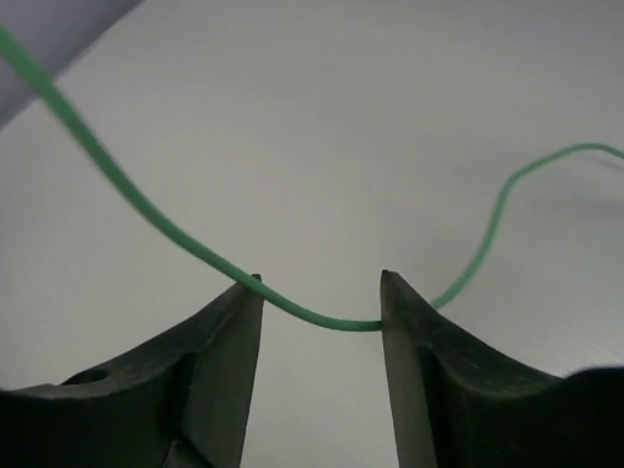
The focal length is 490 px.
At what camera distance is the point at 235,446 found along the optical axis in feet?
0.368

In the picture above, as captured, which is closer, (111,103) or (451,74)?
(451,74)

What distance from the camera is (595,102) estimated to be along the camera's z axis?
33.4 centimetres

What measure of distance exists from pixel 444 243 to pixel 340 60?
21.3cm

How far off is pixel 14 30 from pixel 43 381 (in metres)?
0.447

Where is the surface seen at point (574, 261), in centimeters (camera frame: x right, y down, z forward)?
(16.0, 1.7, 28.7)

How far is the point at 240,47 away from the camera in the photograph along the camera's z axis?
1.629 feet

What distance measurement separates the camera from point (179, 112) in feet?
1.561

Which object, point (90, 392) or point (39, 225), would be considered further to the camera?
point (39, 225)

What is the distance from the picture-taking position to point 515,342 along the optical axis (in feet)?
0.907

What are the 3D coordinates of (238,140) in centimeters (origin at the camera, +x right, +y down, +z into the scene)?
(-6.4, -8.3, 43.1)

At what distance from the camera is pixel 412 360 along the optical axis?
88 mm

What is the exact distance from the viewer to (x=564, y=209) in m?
0.304

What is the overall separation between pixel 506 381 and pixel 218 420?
0.187 feet

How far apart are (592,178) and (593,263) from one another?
0.203 ft

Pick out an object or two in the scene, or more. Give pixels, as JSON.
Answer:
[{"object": "cable", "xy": [128, 188]}]

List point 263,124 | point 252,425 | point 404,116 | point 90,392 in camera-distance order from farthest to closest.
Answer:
point 263,124 → point 404,116 → point 252,425 → point 90,392

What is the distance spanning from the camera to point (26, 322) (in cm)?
40.6
